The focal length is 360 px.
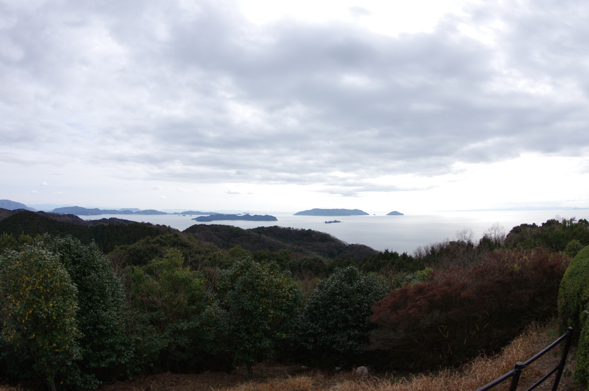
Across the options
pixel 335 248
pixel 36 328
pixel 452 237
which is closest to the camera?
pixel 36 328

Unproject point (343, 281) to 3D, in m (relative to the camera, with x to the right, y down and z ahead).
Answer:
(1.69, 2.96, 12.22)

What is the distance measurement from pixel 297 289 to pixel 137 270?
673 centimetres

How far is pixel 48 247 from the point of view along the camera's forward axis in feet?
30.8

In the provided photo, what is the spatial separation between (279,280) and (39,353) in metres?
6.65

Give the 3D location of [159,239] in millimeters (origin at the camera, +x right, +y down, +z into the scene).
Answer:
(-15967, 5220, 41938)

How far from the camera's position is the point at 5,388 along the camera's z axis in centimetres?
834

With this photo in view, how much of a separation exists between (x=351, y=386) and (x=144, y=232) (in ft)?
176

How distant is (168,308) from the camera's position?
13055 millimetres

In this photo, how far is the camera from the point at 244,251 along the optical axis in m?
38.9

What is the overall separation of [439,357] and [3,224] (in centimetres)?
6568

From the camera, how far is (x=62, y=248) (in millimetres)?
9672

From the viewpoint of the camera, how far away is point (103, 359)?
9.88 metres

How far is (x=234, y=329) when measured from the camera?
37.9 ft

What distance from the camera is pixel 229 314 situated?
1191 cm

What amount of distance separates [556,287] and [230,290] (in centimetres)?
955

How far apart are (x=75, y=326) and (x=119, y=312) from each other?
2.06 meters

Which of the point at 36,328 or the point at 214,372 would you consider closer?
the point at 36,328

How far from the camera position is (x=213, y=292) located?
14.5 m

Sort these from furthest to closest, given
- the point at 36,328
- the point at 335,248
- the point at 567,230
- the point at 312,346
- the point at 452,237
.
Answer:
the point at 335,248 > the point at 452,237 > the point at 567,230 > the point at 312,346 > the point at 36,328

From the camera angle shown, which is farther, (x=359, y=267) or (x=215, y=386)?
(x=359, y=267)

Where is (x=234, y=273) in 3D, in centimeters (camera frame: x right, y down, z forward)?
(-207, 268, 1227)

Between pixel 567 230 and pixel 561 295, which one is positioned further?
pixel 567 230
